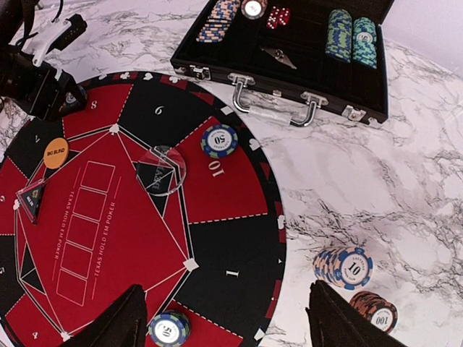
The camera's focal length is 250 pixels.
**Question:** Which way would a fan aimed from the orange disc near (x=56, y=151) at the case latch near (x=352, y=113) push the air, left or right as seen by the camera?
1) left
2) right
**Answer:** 2)

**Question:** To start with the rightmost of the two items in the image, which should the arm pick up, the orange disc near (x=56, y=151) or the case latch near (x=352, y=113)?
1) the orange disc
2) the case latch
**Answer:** 2)

